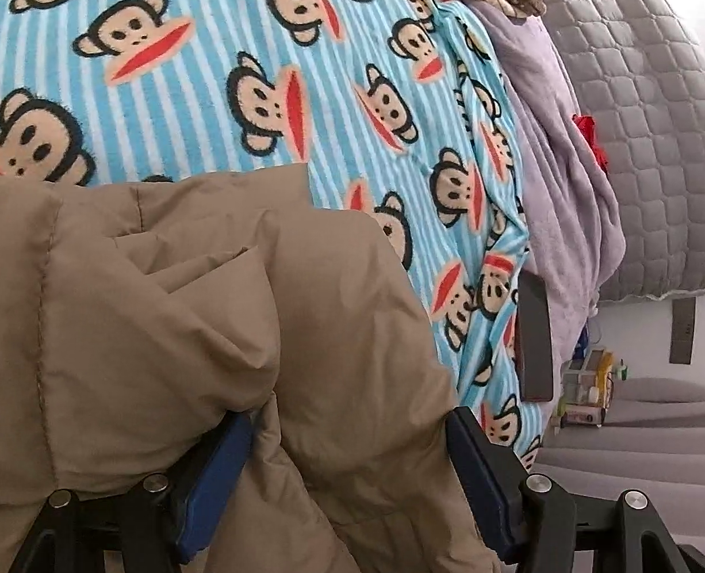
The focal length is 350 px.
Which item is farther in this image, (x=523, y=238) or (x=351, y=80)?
(x=523, y=238)

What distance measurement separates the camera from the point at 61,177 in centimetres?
12.9

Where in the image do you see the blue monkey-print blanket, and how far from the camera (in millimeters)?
(209, 60), 183 millimeters

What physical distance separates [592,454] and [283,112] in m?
1.10

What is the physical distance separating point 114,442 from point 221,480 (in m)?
0.03

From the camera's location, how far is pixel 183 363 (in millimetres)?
77

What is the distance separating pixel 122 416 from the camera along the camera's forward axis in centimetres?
6.7

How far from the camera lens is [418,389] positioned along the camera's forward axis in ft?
0.36

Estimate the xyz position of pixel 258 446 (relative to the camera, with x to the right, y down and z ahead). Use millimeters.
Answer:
(-32, 53, 107)

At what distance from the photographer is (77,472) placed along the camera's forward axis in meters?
0.06

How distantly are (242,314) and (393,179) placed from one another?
22.4cm

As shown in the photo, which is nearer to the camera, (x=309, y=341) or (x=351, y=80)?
(x=309, y=341)

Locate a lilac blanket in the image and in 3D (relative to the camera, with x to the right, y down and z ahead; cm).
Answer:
[570,169], at (34.0, -19.2, 46.4)

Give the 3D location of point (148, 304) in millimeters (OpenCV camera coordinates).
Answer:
(-48, 3, 74)

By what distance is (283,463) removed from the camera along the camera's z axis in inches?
4.31

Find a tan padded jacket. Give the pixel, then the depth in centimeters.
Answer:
[145, 329], 7.2 centimeters

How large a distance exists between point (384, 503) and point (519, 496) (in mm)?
58

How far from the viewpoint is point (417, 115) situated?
0.32 meters

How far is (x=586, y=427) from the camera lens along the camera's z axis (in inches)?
34.59

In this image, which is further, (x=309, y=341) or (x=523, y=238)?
(x=523, y=238)

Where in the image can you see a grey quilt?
(651, 117)
